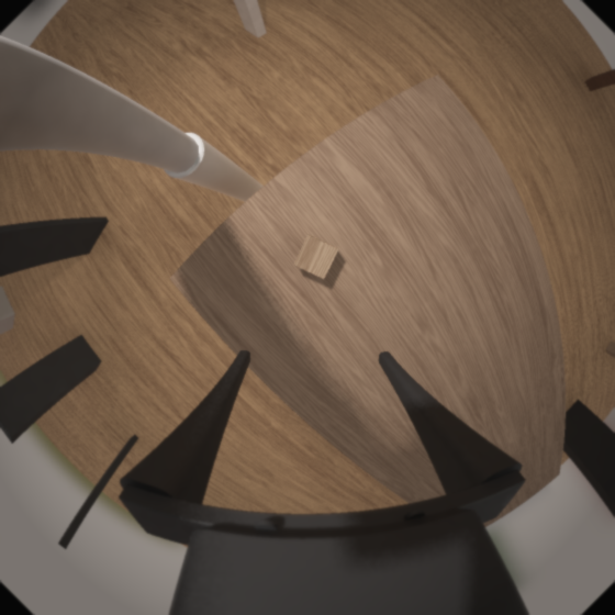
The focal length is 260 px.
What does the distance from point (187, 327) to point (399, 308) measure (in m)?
1.221

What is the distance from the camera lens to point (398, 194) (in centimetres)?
39.7

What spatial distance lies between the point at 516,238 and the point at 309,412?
59.8 centimetres

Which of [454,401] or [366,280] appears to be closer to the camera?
[366,280]

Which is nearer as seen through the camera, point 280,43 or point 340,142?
point 340,142

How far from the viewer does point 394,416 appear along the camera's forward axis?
53.6 centimetres

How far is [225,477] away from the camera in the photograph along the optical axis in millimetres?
1735

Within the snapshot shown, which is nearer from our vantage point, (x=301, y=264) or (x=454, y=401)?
(x=301, y=264)

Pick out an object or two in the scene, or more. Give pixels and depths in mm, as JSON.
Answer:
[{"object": "cube", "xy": [315, 256], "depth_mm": 384}]

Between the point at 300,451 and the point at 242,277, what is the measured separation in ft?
5.108

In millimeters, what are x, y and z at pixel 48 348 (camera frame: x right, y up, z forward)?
(-2372, -378, 1462)

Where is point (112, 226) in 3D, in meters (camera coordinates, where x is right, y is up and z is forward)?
(-1.158, 0.479, 1.158)

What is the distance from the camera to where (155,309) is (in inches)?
51.25

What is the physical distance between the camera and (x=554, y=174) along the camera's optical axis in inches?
37.34

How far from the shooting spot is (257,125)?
1.005 metres

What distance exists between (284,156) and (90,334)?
1.755 metres

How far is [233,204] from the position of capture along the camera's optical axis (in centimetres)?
112.9

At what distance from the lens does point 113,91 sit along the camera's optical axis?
0.421 ft
